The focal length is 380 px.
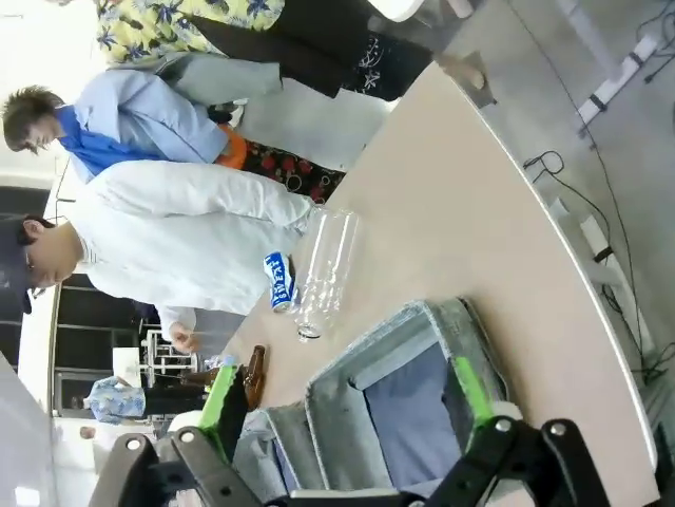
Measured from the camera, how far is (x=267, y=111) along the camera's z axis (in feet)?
4.38

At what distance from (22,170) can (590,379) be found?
18.723ft

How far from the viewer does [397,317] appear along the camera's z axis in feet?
1.32

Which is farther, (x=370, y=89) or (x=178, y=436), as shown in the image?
(x=370, y=89)

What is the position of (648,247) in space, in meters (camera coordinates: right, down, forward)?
(0.915, -0.040, 0.855)

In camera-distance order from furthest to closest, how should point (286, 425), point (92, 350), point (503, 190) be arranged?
point (92, 350)
point (286, 425)
point (503, 190)

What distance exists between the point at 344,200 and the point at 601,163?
93.8cm

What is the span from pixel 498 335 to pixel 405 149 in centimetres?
29.3

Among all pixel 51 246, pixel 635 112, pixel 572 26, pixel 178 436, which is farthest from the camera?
pixel 572 26

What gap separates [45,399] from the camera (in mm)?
3731

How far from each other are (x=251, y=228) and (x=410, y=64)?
94.8 cm

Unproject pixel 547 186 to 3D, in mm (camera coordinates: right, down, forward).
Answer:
(736, -262, 1178)

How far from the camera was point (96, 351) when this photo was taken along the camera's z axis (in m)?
4.56

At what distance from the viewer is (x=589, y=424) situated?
0.27 meters

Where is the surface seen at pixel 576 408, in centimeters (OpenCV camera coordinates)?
(22.3, 13.8, 28.9)

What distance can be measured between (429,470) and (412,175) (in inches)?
15.60

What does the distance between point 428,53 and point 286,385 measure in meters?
1.31

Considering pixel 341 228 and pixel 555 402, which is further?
pixel 341 228

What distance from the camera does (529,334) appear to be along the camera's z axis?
13.58 inches

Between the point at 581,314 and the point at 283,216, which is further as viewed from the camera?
the point at 283,216

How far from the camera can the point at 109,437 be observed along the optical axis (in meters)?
3.59

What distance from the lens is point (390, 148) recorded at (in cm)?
55.8

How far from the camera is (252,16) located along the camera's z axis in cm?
96.3
